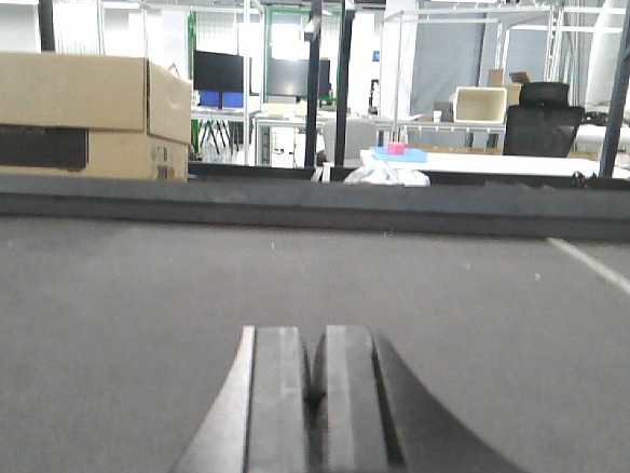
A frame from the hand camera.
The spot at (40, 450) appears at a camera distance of 37.8 cm.
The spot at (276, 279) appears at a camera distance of 71.7 cm.
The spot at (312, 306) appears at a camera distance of 63.0 cm.
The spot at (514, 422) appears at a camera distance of 41.6 cm.
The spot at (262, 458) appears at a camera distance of 7.8 cm.
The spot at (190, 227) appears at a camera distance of 97.3 cm.
